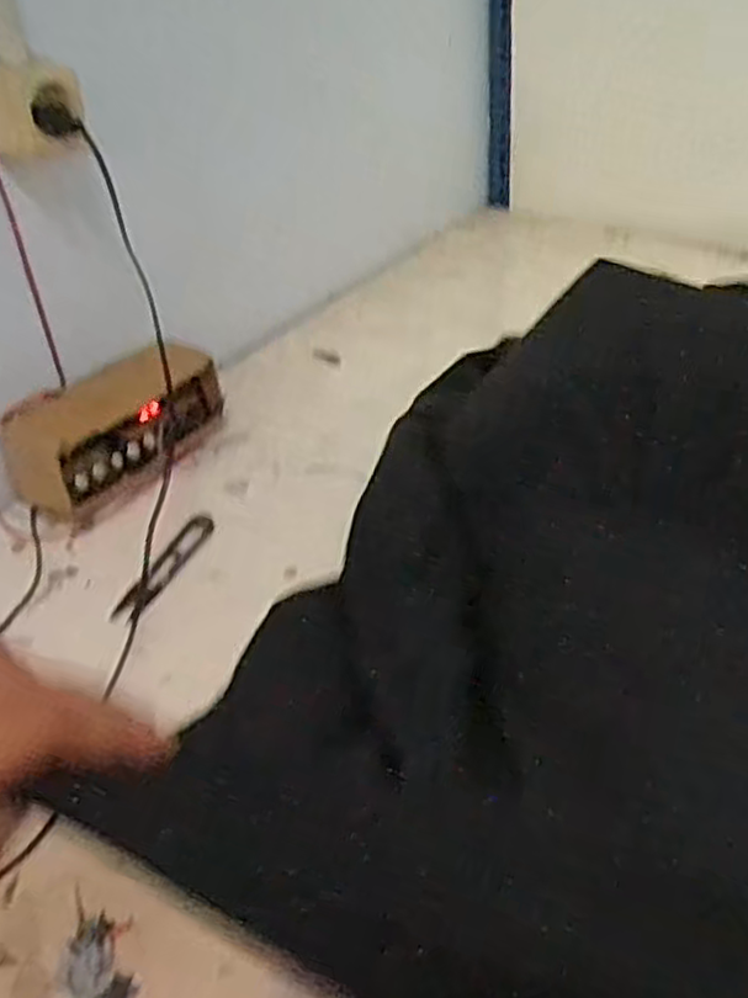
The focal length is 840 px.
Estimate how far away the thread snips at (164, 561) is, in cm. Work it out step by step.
Edge pixels: (204, 513), (112, 620)
Real size ≈ 10.9 cm
Size in the image = √((204 - 112)² + (620 - 513)²) = 141 px
Distance from the camera = focal length × real size / size in the image = 840 × 10.9 / 141 = 64.9 cm
